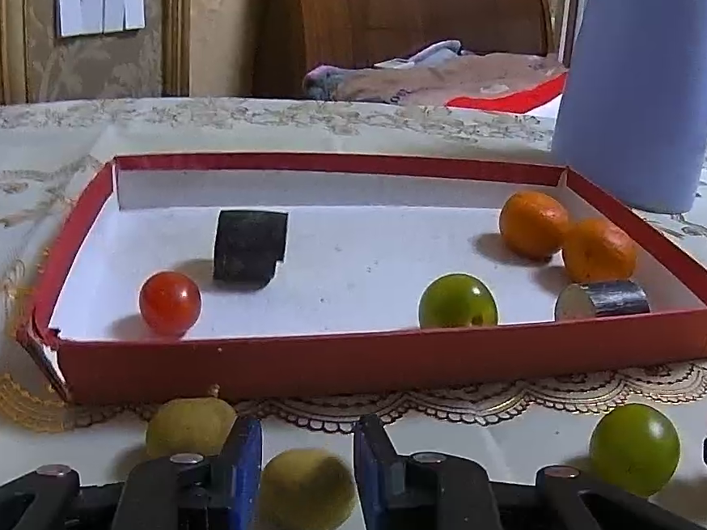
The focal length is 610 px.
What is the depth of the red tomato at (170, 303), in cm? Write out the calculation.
Real size ~ 2.6 cm
Edge pixels: (138, 299), (200, 308)
Apparent size = sqrt((200 - 138)**2 + (308 - 299)**2) = 63 px
Depth = focal length * real size / apparent size = 610 * 2.6 / 63 = 25.2 cm
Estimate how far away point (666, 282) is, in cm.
30.6
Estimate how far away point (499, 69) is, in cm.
158.8
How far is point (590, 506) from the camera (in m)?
0.086
